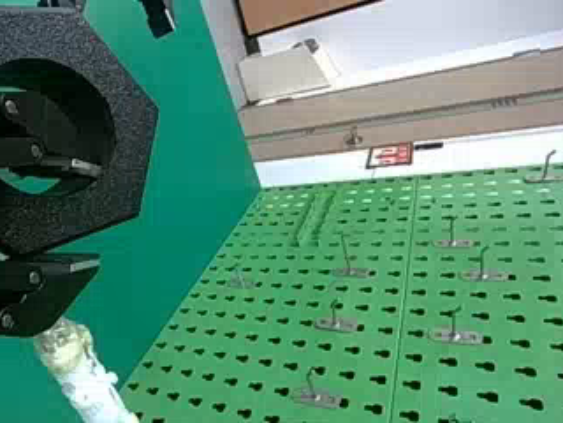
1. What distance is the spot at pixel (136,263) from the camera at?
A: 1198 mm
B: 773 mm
B
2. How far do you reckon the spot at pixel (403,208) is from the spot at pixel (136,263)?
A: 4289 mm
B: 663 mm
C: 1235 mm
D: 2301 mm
B
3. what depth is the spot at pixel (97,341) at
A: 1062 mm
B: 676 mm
B
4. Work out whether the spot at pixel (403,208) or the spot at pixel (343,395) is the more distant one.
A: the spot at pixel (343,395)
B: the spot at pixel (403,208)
B
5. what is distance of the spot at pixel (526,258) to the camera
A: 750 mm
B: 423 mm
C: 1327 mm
A
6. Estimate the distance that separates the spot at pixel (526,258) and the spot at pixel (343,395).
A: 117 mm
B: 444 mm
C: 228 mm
B
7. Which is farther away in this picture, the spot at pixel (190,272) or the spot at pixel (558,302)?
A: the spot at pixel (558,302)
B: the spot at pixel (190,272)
B
